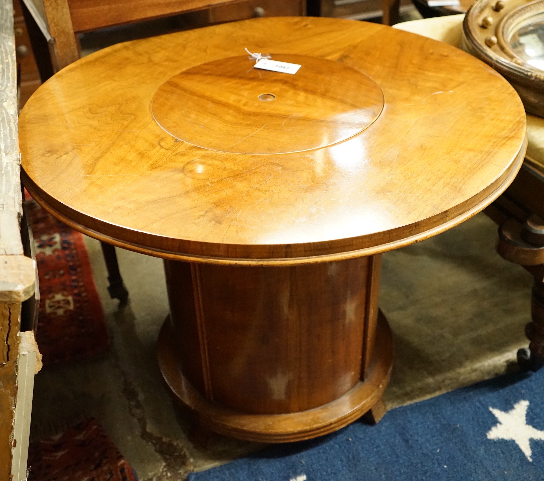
[INFO] physically larger of the circular inset lid, the white auction tag: circular inset lid
[INFO] depth reading for the white auction tag (m): 1.44
[INFO] distance from the white auction tag at <277, 66> to the round plinth base at <288, 420> (m): 0.59
